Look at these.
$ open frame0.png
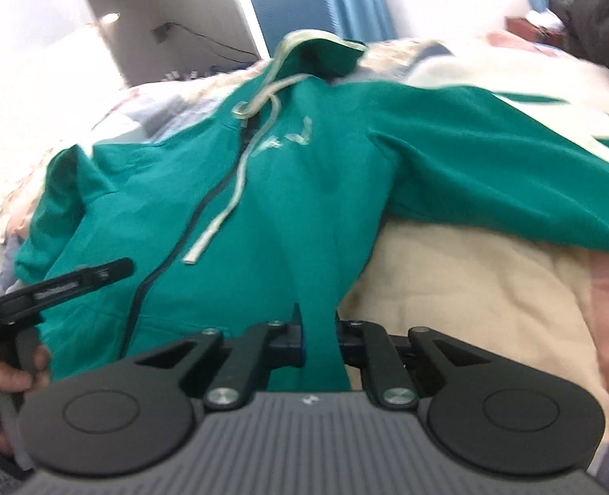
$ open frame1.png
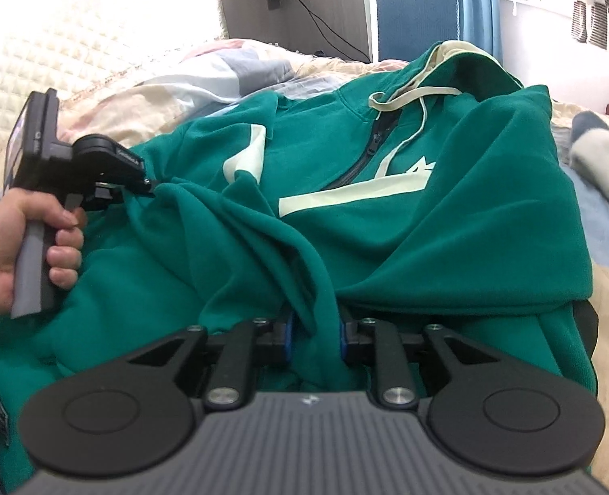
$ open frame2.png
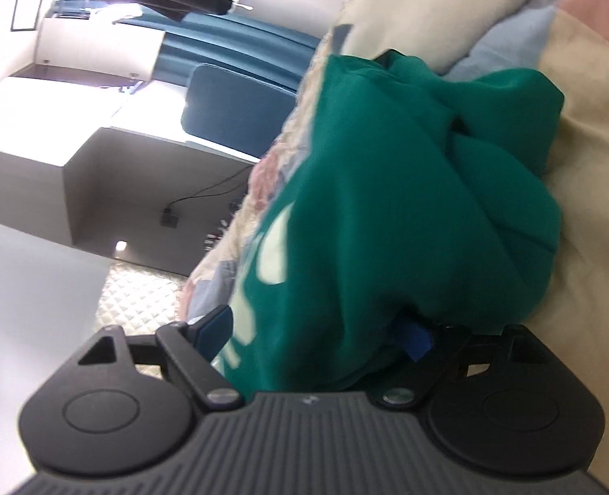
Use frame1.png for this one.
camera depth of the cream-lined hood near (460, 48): 32.6 centimeters
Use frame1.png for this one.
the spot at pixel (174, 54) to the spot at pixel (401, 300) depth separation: 72.4 centimeters
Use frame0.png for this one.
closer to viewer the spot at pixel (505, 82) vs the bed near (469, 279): The bed near (469, 279)
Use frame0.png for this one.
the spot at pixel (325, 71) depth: 44.2 centimeters
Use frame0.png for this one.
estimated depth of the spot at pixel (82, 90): 81.6 centimeters
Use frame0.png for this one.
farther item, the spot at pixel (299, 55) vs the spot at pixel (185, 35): The spot at pixel (185, 35)
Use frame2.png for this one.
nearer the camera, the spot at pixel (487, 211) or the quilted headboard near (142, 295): The spot at pixel (487, 211)
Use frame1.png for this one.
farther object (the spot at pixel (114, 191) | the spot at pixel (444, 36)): The spot at pixel (444, 36)
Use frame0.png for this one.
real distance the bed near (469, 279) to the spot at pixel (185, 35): 169.0 centimeters
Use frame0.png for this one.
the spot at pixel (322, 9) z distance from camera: 99.4 centimeters
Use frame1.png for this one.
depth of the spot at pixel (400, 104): 34.1 centimeters
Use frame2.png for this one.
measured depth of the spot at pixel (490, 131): 8.7 centimeters
